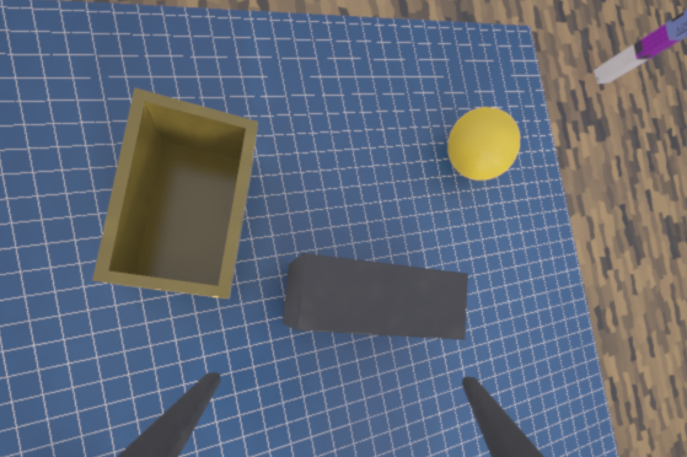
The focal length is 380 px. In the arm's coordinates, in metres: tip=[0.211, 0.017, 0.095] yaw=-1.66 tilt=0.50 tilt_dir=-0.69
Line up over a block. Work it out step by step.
Block: pixel (374, 299)
Going straight down, the gripper lands at: (302, 350)
Gap right in the picture ≈ 0.031 m
Gap up in the picture ≈ 0.038 m
Picture right, in the arm's axes = (cos(yaw), sin(yaw)) = (cos(-1.66), sin(-1.66)) = (-0.089, -0.996)
Picture up, in the arm's axes = (-sin(yaw), cos(yaw)) = (0.996, -0.089)
Move = gap right × picture right + gap up × picture up = 0.031 × (-0.089, -0.996) + 0.038 × (0.996, -0.089) = (0.035, -0.034) m
Goal = tip + move = (0.211, 0.017) + (0.035, -0.034) = (0.246, -0.017) m
Length of the move = √(0.035² + (-0.034)²) = 0.049 m
Lined up before moving (within 0.02 m)? 0.049 ≥ 0.02, so no
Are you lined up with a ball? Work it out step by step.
Ball: pixel (483, 143)
Going straight down, the gripper lands at: (302, 350)
Gap right in the picture ≈ 0.121 m
Gap up in the picture ≈ 0.155 m
Picture right, in the arm's axes = (cos(yaw), sin(yaw)) = (cos(-1.66), sin(-1.66)) = (-0.089, -0.996)
Picture up, in the arm's axes = (-sin(yaw), cos(yaw)) = (0.996, -0.089)
Move = gap right × picture right + gap up × picture up = 0.121 × (-0.089, -0.996) + 0.155 × (0.996, -0.089) = (0.144, -0.134) m
Goal = tip + move = (0.211, 0.017) + (0.144, -0.134) = (0.355, -0.117) m
Length of the move = √(0.144² + (-0.134)²) = 0.197 m
Lined up (within 0.02 m)? 0.197 ≥ 0.02, so no
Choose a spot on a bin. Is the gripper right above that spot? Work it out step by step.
Bin: pixel (177, 198)
Going straight down, the gripper lands at: (302, 350)
Gap right in the picture ≈ -0.087 m
Gap up in the picture ≈ 0.102 m
Picture right, in the arm's axes = (cos(yaw), sin(yaw)) = (cos(-1.66), sin(-1.66)) = (-0.089, -0.996)
Picture up, in the arm's axes = (-sin(yaw), cos(yaw)) = (0.996, -0.089)
Move = gap right × picture right + gap up × picture up = -0.087 × (-0.089, -0.996) + 0.102 × (0.996, -0.089) = (0.109, 0.078) m
Goal = tip + move = (0.211, 0.017) + (0.109, 0.078) = (0.320, 0.095) m
Length of the move = √(0.109² + 0.078²) = 0.134 m
Lined up (within 0.02 m)? 0.134 ≥ 0.02, so no
